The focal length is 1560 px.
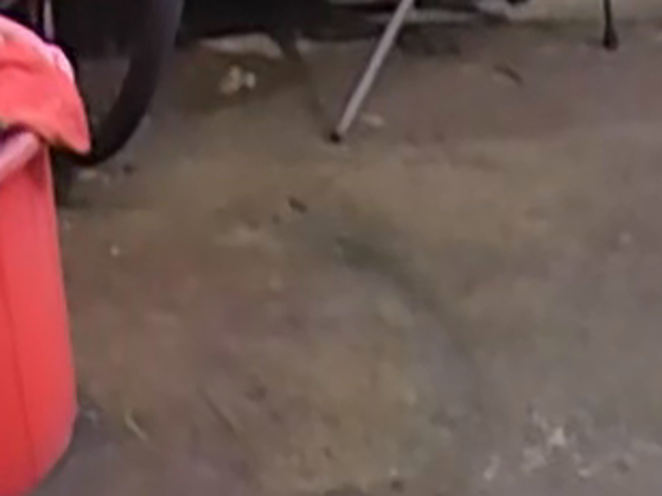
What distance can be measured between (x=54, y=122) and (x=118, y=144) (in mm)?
874

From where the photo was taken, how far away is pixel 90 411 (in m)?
2.12

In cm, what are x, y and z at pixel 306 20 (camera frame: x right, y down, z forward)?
(-4.6, -41.6, 287.2)

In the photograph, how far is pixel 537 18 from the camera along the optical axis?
289.8 cm

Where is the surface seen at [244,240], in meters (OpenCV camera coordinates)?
(-0.130, -0.011, 2.337)

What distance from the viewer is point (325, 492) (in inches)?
77.93

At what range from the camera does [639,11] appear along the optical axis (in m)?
2.89

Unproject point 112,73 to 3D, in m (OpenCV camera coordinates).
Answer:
(-0.333, -0.265, 2.366)

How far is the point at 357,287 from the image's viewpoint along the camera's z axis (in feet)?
7.60

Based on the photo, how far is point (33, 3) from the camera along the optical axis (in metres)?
2.40

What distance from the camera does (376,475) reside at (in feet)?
6.42

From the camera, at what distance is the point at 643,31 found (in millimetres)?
2822

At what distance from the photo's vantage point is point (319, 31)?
2902 mm
